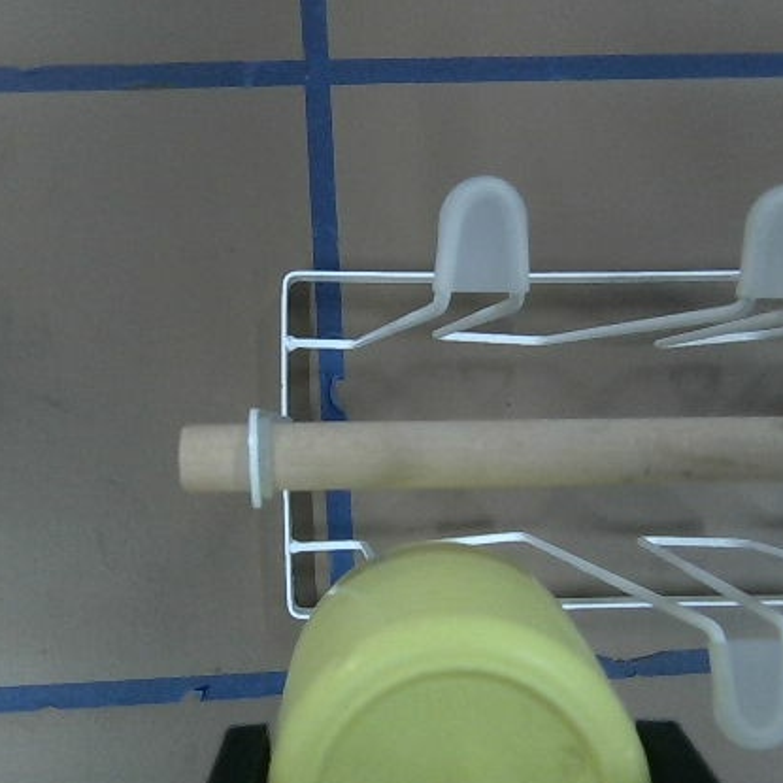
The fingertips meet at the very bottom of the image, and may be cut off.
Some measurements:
[request] Along the hand's up/down axis, how far is the wooden dowel at <570, 455> from the gripper's pointing line? Report lengths in cm.
[reply] Up 5.4 centimetres
[request] How much lateral travel brings the tool tip in line with the wooden dowel at <570, 455>? Report lengths in cm.
[reply] Right 2.5 centimetres
